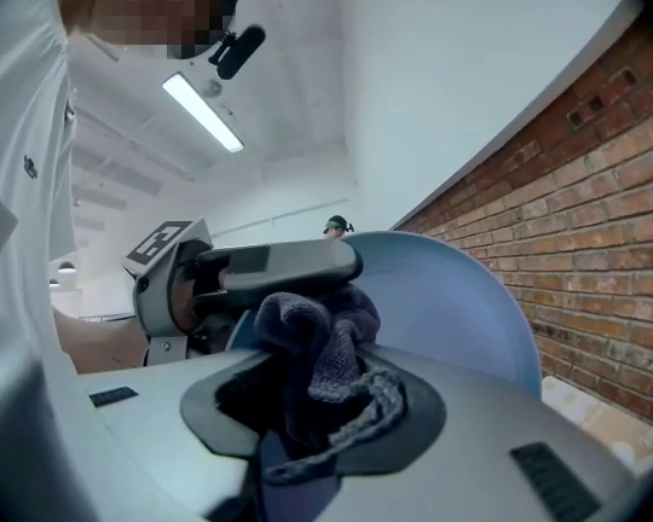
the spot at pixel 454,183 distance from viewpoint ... 0.77 m
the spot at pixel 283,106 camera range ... 1.98 m
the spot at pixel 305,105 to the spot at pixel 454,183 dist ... 2.36 m
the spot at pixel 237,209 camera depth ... 3.12 m
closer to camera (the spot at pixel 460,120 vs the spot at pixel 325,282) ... the spot at pixel 325,282
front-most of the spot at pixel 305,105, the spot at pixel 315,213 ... the spot at pixel 305,105
